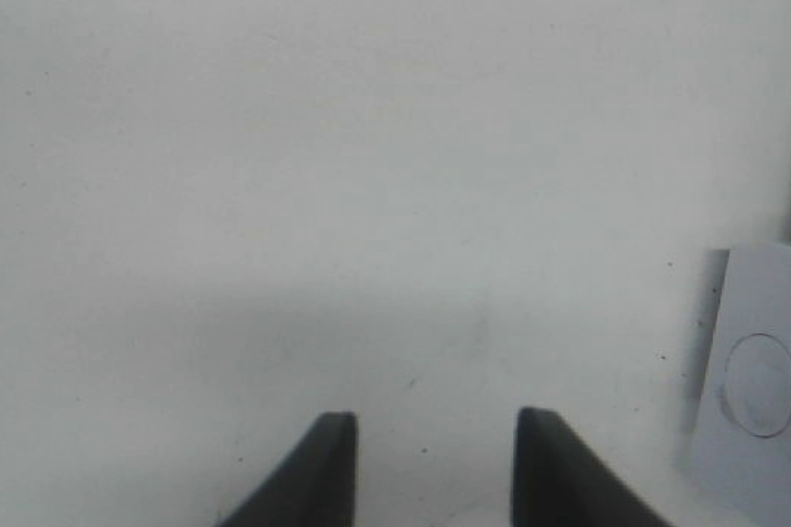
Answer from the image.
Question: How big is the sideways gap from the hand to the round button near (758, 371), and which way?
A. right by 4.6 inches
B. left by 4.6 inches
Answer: A. right by 4.6 inches

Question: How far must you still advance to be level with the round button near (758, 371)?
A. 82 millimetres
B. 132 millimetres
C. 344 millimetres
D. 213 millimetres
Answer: B. 132 millimetres

